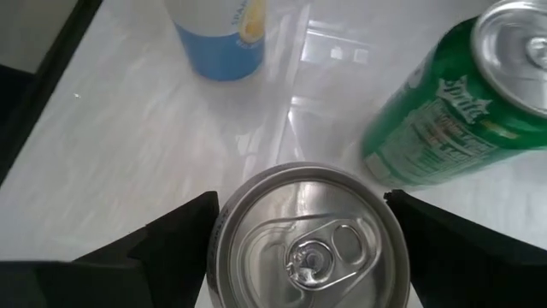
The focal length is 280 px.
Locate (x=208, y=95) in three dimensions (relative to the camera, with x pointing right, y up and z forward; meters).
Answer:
(-0.059, 0.050, 0.231)

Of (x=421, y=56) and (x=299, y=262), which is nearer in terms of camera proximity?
(x=299, y=262)

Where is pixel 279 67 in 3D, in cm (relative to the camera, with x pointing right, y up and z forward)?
(0.0, 7.7, 24.2)

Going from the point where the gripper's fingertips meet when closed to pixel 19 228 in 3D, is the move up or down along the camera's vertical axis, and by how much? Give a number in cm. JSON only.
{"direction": "down", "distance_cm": 3.3}

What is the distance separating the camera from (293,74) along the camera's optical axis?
0.788 feet

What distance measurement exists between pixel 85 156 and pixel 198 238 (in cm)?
18.0

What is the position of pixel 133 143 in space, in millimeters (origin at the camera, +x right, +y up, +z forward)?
(-114, 9, 216)

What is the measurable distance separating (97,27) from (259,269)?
0.279 metres

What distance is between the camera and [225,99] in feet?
0.756

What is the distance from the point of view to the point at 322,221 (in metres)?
0.083

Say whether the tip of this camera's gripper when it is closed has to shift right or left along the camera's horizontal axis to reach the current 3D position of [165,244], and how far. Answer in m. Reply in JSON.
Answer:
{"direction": "left", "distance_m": 0.038}

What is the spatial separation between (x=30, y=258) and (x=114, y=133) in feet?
0.331

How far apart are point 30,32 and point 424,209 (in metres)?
0.342

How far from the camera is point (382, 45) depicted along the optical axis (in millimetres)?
254

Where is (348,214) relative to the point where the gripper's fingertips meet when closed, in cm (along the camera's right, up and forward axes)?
(1.1, 0.1, -2.5)

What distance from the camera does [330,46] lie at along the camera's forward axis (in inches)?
9.90

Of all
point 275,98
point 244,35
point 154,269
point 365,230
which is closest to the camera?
point 154,269

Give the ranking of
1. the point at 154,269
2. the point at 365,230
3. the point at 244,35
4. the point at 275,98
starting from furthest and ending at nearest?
the point at 275,98 → the point at 244,35 → the point at 365,230 → the point at 154,269

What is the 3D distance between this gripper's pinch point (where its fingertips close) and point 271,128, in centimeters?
12.2

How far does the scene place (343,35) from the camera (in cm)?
25.6

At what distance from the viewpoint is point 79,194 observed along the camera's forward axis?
0.663 ft

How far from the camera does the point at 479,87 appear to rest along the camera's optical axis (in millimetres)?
99

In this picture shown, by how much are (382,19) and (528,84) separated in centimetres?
19.8

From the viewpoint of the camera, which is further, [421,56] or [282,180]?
[421,56]

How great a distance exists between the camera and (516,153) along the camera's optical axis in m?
0.110

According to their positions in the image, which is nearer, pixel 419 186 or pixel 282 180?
pixel 282 180

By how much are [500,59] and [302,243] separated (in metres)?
0.096
